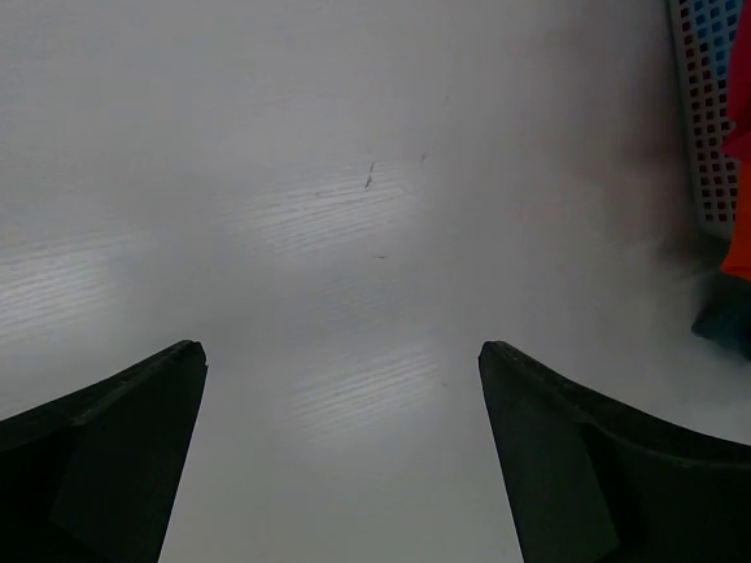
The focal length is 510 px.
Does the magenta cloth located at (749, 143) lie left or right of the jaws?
right
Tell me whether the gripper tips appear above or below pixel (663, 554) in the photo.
above
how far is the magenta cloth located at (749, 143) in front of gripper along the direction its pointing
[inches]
6.7 inches
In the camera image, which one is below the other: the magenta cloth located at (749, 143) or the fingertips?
the fingertips
